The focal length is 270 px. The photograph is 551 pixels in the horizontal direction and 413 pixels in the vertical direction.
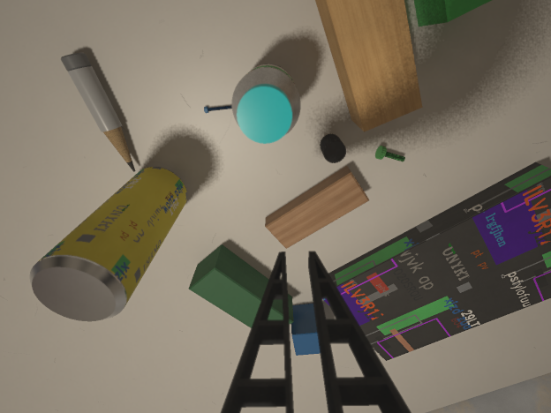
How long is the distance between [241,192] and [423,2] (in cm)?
20.4

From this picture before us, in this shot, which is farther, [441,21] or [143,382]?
[143,382]

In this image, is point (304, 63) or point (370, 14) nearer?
point (370, 14)

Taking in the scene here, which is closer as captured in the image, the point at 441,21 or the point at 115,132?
the point at 441,21

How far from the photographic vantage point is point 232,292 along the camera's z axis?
28.6cm

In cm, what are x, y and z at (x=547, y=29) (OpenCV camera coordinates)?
(20.2, -13.2, 19.8)

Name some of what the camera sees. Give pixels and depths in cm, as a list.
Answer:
- block [316, 207]: 25.5 cm
- cap [332, 148]: 22.2 cm
- bottle [266, 103]: 14.1 cm
- bolt [215, 108]: 22.5 cm
- can [109, 249]: 15.7 cm

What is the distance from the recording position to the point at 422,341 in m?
0.354

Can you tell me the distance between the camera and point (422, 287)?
0.993ft

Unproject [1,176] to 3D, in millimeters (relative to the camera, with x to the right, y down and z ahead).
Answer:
(-269, -30, 261)

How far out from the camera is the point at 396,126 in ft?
0.772

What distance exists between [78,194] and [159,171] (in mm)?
100

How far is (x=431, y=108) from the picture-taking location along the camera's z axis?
0.227 meters

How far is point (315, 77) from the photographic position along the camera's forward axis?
215 millimetres

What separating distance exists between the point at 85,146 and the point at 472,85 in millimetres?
341

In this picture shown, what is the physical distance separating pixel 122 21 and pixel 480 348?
585mm

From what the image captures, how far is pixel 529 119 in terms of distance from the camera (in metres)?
0.232

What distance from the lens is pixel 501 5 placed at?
0.191 m
